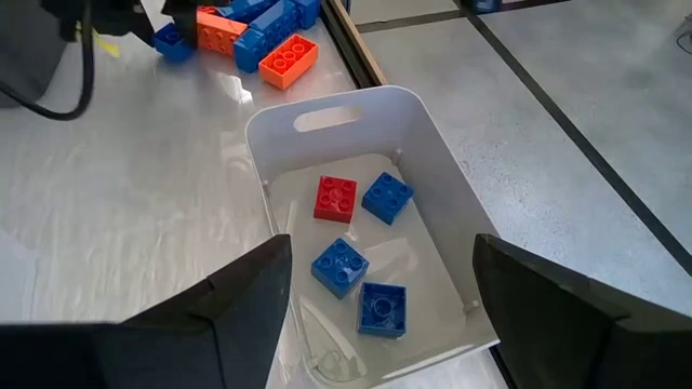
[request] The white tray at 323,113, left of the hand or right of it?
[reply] Left.
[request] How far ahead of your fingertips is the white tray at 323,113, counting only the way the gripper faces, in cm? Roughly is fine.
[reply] About 20 centimetres.
